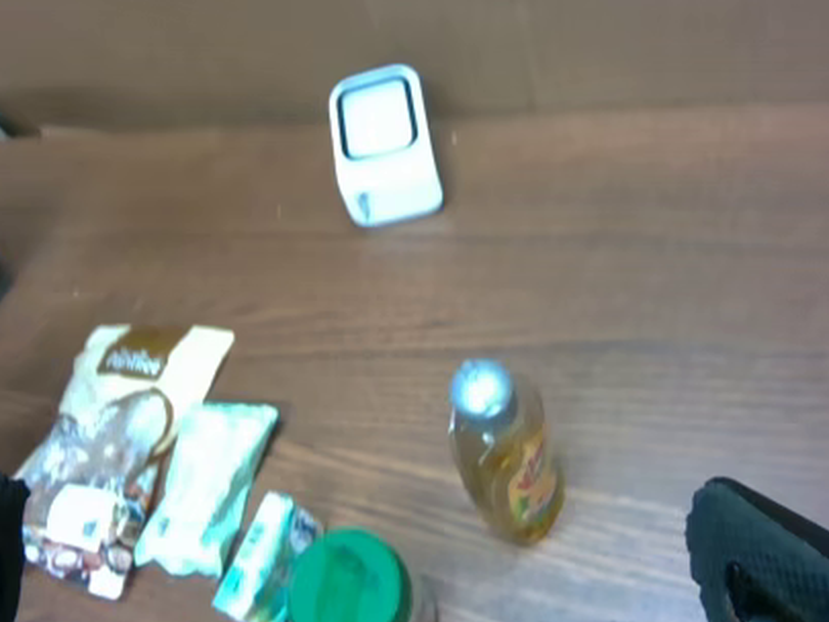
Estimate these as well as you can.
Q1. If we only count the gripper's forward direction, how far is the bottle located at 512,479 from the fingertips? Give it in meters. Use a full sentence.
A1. Along where the gripper points, the separation between its tips and the bottle located at 512,479 is 0.195 m.

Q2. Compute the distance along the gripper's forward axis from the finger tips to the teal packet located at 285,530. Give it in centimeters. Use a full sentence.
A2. Projected onto the approach axis, the distance from the fingertips to the teal packet located at 285,530 comes to 24.2 cm.

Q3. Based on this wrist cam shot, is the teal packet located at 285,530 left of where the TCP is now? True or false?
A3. True

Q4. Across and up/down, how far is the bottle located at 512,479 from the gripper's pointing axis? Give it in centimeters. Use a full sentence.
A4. It's 7.1 cm right and 17.3 cm down in the gripper's frame.

